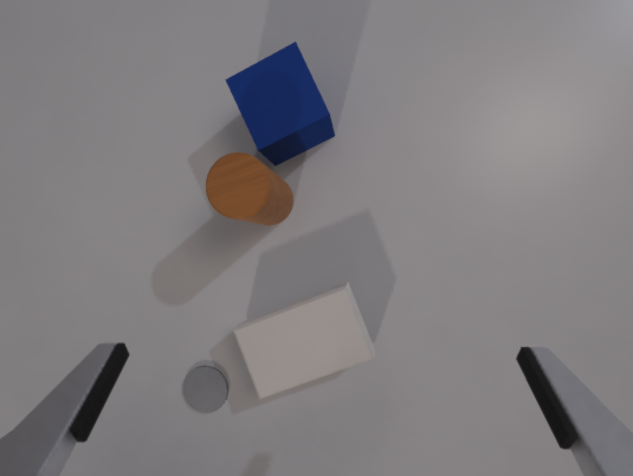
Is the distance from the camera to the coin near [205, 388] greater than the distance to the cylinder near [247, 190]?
yes
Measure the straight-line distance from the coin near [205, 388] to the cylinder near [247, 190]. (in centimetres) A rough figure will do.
12 cm
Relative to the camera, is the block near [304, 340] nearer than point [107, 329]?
yes
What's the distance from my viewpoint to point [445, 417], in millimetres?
195 mm
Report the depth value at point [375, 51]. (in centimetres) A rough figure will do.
20 cm
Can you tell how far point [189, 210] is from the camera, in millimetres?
212 mm
